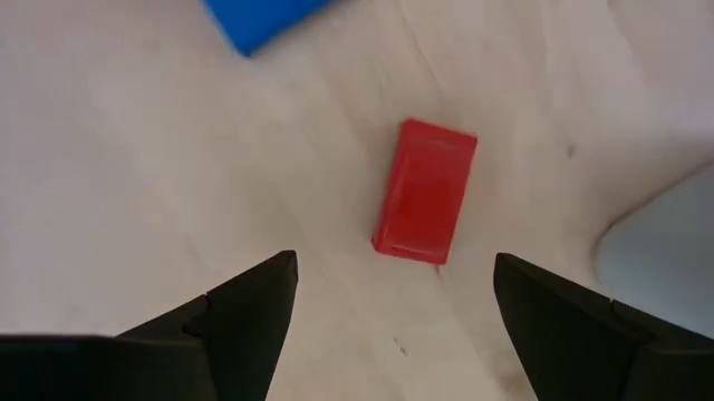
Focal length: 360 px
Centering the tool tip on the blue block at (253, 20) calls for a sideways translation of 5.6 cm left.
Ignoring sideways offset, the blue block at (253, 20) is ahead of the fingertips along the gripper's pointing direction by 7.4 cm.
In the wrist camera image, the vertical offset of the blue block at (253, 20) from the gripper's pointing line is 7.7 cm up.
